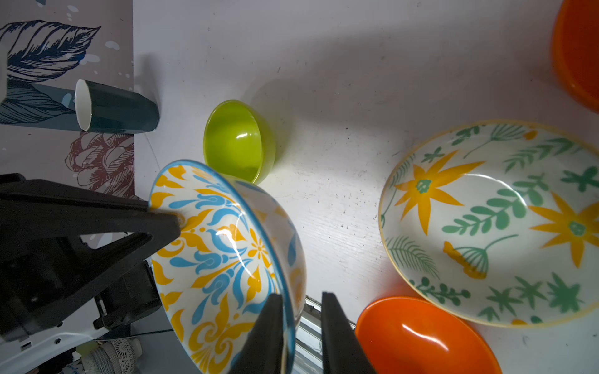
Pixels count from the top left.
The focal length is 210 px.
Q: What depth would a depth sensor at the camera report for point [536, 338]? (Unit: millimetres) Number only.
A: 183
Q: Tell me the distance from the viewpoint to point [255, 88]. (Unit: millimetres) Number only.
A: 312
Q: From where this photo was taken, how far away is point [407, 309]? (Unit: millimetres) Number only.
A: 206
Q: What is the distance between the camera and point [407, 139]? (Unit: millimetres) Number only.
A: 219
Q: Distance from camera: which is greater, point [489, 148] or point [426, 348]?
A: point [426, 348]
Q: Taking depth into account, what's the distance between point [536, 338] and point [426, 348]? (Unit: millimetres) Number only.
A: 89
